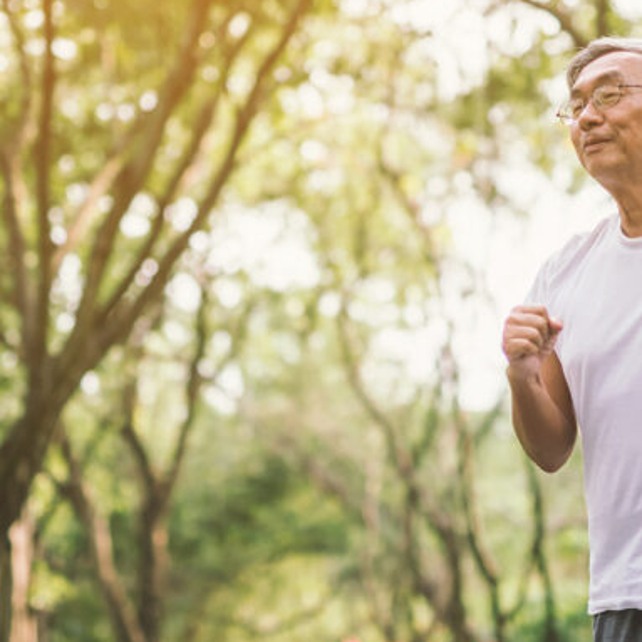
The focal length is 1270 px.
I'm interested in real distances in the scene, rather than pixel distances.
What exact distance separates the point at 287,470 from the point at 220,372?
222 inches

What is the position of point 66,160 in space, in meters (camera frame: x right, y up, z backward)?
(-3.03, 1.91, -15.10)

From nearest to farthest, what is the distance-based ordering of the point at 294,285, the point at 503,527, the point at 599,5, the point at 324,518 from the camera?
the point at 599,5
the point at 294,285
the point at 324,518
the point at 503,527

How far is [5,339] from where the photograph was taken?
17174 millimetres

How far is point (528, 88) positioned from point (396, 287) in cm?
734

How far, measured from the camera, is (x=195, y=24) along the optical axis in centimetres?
952

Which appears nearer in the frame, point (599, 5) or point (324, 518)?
point (599, 5)

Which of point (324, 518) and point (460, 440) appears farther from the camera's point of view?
point (324, 518)

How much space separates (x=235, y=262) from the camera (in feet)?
67.9

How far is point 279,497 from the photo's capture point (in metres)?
26.8

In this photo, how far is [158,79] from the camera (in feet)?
45.2

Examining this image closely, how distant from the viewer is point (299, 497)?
27.0m

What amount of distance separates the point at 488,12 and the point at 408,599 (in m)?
12.9

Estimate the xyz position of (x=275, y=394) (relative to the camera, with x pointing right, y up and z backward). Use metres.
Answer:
(-0.94, -1.52, -26.65)

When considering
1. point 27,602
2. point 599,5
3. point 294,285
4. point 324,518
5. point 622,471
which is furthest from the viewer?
point 324,518

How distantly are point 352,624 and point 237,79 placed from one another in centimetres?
1981

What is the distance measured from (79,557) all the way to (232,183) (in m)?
10.3

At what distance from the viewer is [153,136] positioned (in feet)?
33.2

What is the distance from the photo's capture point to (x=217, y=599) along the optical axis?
28771 millimetres

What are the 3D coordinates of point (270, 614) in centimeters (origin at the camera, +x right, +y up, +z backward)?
(-122, -710, -3145)

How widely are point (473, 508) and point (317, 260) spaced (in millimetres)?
5932

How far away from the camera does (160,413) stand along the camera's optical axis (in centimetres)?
2758

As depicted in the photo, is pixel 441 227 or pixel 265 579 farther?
pixel 265 579
